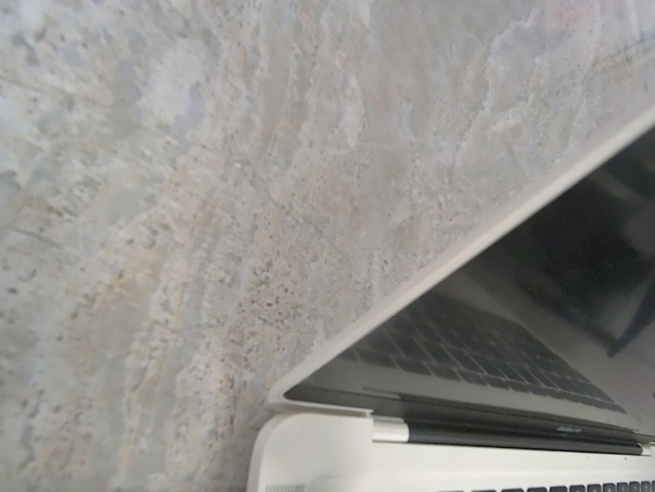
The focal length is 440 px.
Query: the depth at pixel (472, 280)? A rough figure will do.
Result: 75 mm
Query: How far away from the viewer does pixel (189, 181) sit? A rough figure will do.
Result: 101 mm
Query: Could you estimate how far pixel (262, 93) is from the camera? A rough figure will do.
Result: 118 mm
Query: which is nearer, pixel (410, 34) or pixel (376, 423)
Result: pixel (376, 423)
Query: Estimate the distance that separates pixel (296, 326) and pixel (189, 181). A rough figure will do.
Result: 41 mm
